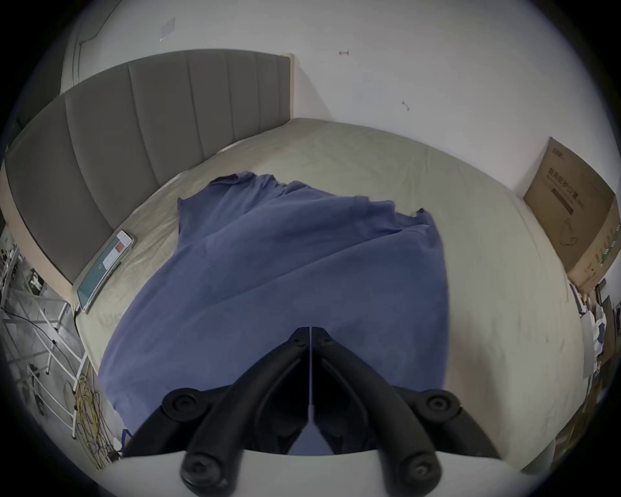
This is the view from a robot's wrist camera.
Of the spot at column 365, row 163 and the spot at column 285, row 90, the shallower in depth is the spot at column 365, row 163.
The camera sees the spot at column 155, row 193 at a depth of 31.6 cm.
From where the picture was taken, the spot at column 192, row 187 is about 32.4 cm away.
